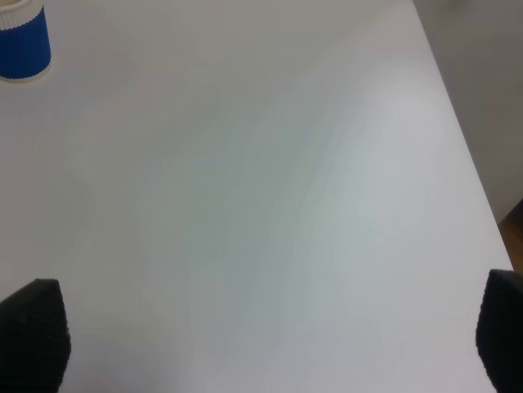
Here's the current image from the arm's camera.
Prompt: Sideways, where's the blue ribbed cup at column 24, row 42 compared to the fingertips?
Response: Left: 18.3cm.

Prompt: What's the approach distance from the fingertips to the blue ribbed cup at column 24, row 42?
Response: ~29.7cm.

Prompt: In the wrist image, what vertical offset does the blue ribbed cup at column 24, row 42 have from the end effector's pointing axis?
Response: Up: 4.0cm.

